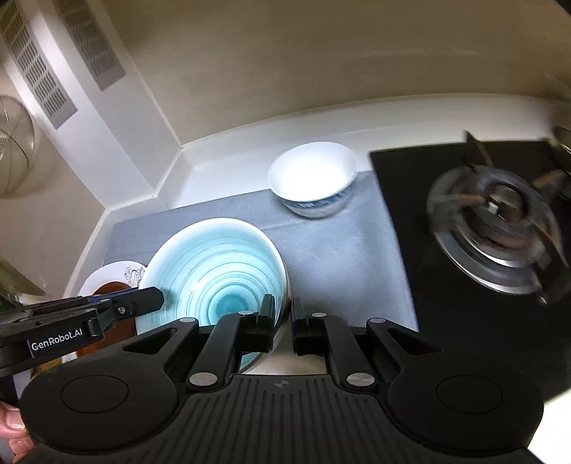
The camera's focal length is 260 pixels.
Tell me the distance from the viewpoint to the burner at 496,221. approx. 22.5 centimeters
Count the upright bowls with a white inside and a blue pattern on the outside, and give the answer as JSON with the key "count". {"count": 1}
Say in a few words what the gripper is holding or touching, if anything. A tilted light teal bowl
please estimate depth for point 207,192 approx. 47.9 centimeters
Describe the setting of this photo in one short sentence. It is a kitchen counter with a grey mat beside a black gas stove.
